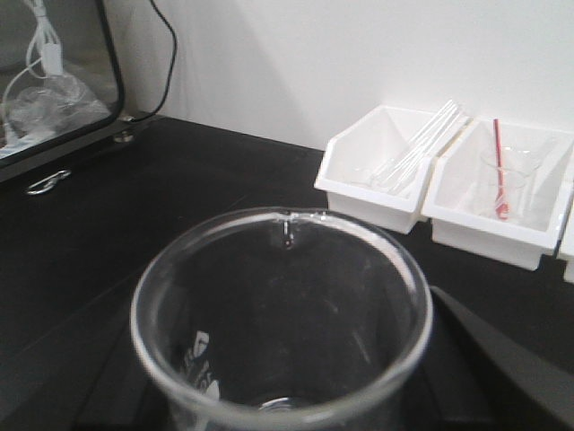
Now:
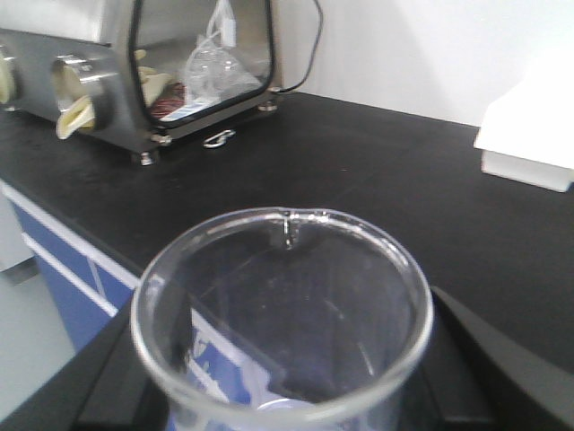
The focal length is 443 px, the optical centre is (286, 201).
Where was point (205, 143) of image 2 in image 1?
[29, 189]
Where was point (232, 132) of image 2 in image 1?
[67, 173]
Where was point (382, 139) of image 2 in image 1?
[237, 174]
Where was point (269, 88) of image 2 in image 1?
[120, 117]
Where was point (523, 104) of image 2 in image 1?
[374, 134]
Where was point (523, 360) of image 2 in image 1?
on the gripper
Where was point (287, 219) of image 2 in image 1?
moved
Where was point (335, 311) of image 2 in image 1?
moved
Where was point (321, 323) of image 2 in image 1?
moved
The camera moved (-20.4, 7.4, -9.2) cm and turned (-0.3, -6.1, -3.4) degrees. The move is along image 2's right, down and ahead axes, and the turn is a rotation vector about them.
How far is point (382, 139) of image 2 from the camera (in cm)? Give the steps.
In image 1: (237, 174)
Lens distortion: small
With the camera's turn undone = (237, 174) rotated by (0.3, 6.1, 3.4) degrees = (286, 170)
Parallax in x = 286 - 382 = -96 px
Pixels from centre = 286 - 286 = 0 px
Depth = (focal length * move right - pixels from centre * move ahead) / parallax = (443 * (-20.4) - 0 * (-9.2)) / (-96) = (-9037.2 - 0) / (-96) = -9037.2 / (-96) = 94.1 cm
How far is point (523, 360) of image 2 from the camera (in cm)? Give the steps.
In image 1: it moves with the camera, so can't triangulate
Estimated depth ≈ 8.1 cm
